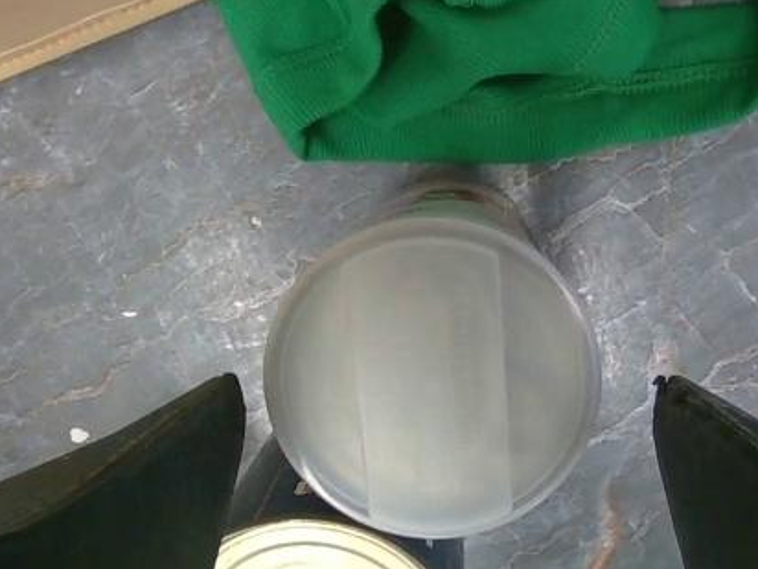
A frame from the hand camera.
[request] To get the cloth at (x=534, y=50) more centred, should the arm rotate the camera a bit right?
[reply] yes
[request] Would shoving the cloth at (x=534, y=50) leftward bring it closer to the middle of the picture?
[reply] yes
